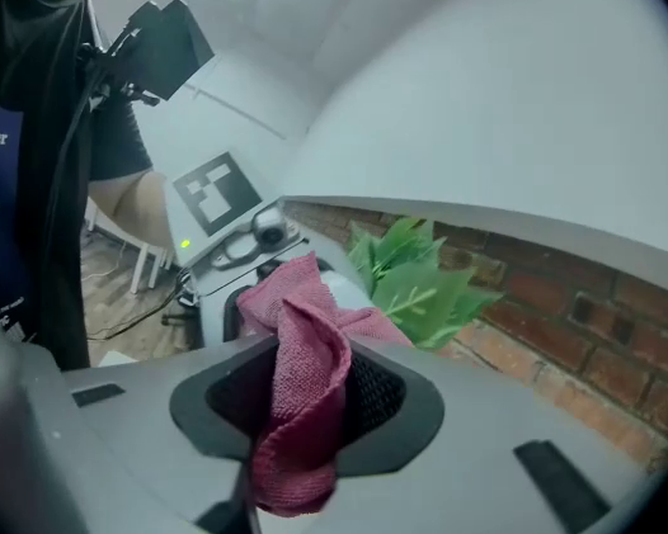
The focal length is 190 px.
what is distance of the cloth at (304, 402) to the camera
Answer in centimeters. 8.8 centimeters.
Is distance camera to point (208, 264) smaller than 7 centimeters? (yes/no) No.
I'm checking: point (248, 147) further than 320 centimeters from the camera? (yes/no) No.
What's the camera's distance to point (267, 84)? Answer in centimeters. 166.5 centimeters.
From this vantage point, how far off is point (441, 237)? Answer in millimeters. 449 millimeters.
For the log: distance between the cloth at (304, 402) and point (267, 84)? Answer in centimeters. 291.2 centimeters.
